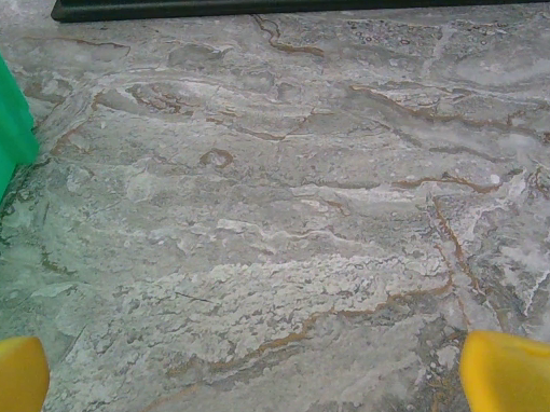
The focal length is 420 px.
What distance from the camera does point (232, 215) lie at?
6.89 inches

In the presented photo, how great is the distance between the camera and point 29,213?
17.2 cm

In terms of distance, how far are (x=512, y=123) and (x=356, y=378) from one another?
0.150m

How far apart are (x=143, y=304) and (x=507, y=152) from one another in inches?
6.83

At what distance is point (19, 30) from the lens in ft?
0.798

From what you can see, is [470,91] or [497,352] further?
[470,91]

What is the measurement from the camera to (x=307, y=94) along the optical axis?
0.717ft

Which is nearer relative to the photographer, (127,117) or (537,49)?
(127,117)

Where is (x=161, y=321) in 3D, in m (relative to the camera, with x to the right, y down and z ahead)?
(-0.041, 0.041, 0.148)

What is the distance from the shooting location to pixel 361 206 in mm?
180

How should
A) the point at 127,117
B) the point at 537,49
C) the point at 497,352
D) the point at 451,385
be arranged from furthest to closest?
the point at 537,49 → the point at 127,117 → the point at 451,385 → the point at 497,352

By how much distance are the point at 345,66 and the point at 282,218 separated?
106 millimetres

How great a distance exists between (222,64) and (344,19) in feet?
0.277

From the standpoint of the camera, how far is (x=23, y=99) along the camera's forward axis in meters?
0.173

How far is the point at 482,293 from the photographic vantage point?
0.160 meters

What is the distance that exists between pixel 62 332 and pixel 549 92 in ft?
0.835

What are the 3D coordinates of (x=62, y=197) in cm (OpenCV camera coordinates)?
(-9.2, -0.3, 17.7)

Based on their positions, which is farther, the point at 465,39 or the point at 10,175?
the point at 465,39

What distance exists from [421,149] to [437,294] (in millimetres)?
72

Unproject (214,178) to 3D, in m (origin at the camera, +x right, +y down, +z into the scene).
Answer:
(-0.027, -0.012, 0.185)

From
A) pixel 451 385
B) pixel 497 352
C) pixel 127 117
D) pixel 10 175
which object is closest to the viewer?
pixel 497 352

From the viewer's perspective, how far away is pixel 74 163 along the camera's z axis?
18.7 centimetres

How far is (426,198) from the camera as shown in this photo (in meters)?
0.183
